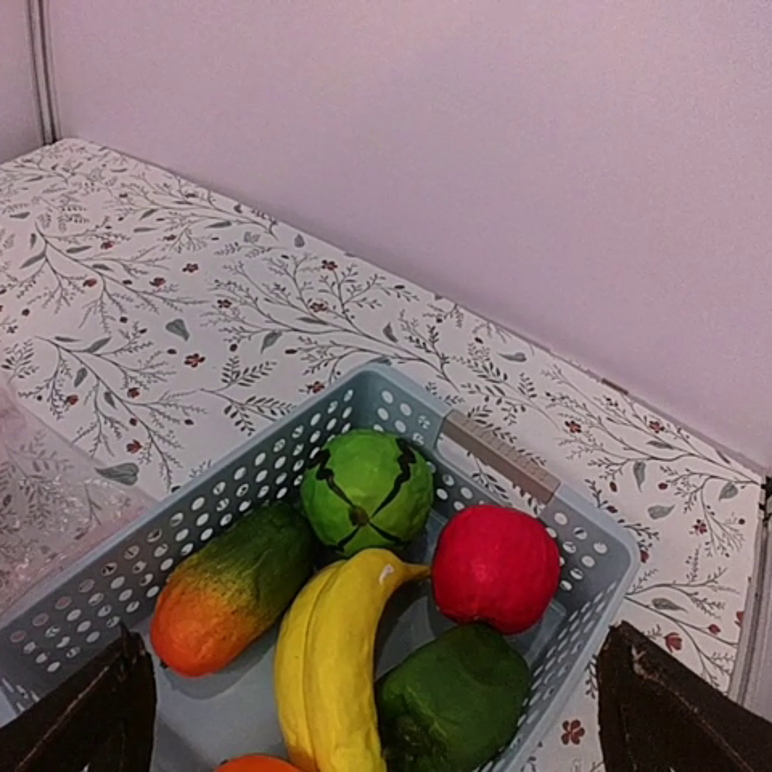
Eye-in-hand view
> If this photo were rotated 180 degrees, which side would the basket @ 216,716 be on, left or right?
right
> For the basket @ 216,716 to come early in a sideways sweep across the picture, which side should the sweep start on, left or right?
left
